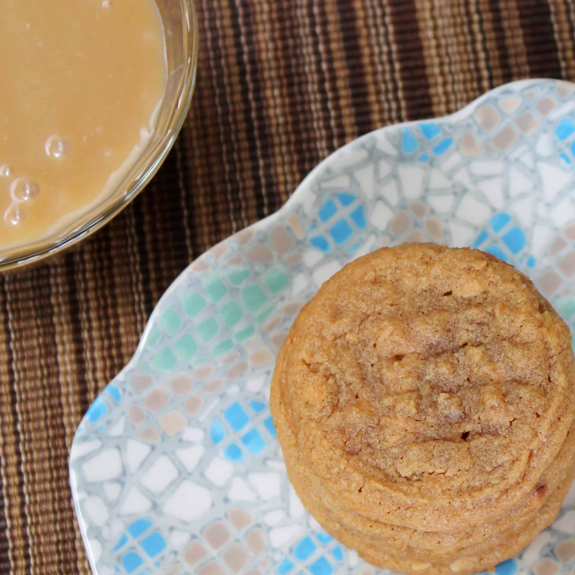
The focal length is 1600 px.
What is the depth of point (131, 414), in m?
0.39
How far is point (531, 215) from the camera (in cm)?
40.6
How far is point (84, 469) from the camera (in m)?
0.38
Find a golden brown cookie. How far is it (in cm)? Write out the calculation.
Location: (429, 409)
Edges: (391, 250), (467, 570)
Apparent size = √((467 - 391)² + (570 - 250)²) = 329 px
Real size ≈ 7.5 cm
Distance = focal length × real size / apparent size = 1600 × 7.5 / 329 = 36.5 cm
